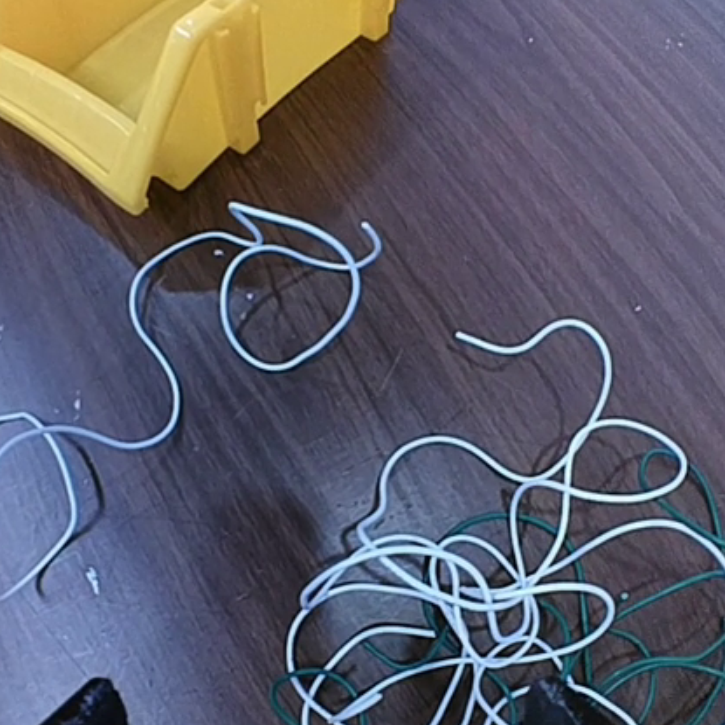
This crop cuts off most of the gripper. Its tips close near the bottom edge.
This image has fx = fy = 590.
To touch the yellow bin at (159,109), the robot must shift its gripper 2 inches to the left, 4 inches up and 5 inches forward.
